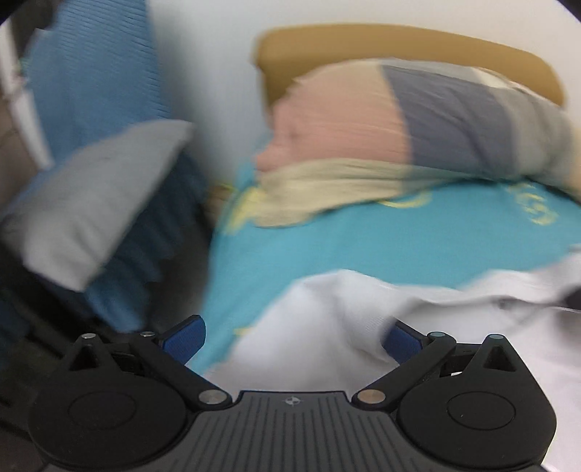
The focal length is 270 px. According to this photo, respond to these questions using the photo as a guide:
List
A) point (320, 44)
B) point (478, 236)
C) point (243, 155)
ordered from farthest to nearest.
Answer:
1. point (243, 155)
2. point (320, 44)
3. point (478, 236)

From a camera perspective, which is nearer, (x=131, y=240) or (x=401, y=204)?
(x=401, y=204)

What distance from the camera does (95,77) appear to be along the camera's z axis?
392 mm

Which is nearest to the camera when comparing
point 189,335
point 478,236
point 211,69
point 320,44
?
point 189,335

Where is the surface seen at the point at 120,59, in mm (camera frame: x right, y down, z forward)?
(-350, -391, 361)

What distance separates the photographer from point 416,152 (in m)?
0.20

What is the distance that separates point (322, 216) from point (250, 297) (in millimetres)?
85

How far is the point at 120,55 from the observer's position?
0.35 m

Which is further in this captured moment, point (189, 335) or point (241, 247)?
point (241, 247)

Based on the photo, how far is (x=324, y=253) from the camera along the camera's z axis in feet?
0.61

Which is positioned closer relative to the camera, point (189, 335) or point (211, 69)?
point (189, 335)

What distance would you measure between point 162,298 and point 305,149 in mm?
614

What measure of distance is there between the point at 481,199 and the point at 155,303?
0.69m

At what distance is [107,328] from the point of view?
0.43 metres

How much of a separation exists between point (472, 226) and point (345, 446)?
0.685ft

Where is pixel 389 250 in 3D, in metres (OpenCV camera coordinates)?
(0.069, 0.001, 0.181)

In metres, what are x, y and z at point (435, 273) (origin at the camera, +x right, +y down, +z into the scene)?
(0.098, 0.016, 0.163)

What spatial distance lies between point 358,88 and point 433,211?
120 millimetres

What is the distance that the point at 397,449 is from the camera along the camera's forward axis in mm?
40

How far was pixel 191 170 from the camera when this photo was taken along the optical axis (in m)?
0.59

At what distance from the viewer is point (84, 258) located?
0.27m

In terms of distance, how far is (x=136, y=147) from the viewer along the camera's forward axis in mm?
355

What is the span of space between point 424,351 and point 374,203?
0.513ft
